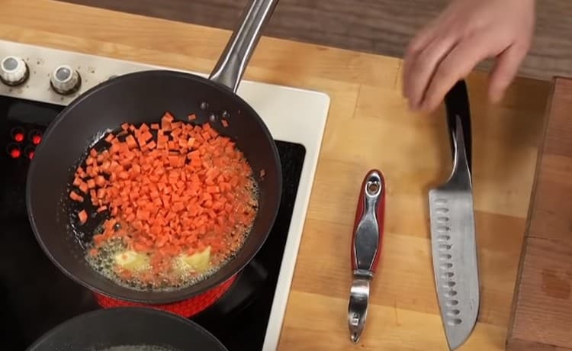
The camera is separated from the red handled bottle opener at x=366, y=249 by 1.26 meters.
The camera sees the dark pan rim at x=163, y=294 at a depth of 1.22 meters.
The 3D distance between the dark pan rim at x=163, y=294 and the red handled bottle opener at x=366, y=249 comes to 0.21 meters.
